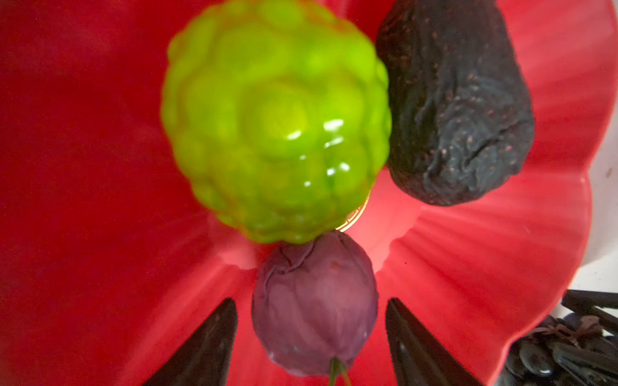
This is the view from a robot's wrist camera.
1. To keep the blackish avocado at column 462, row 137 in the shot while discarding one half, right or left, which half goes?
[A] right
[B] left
B
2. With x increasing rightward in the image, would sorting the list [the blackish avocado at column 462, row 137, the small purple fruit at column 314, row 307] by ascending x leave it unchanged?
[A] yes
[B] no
B
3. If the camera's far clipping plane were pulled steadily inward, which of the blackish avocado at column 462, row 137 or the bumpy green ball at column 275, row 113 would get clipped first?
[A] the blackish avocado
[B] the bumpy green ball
A
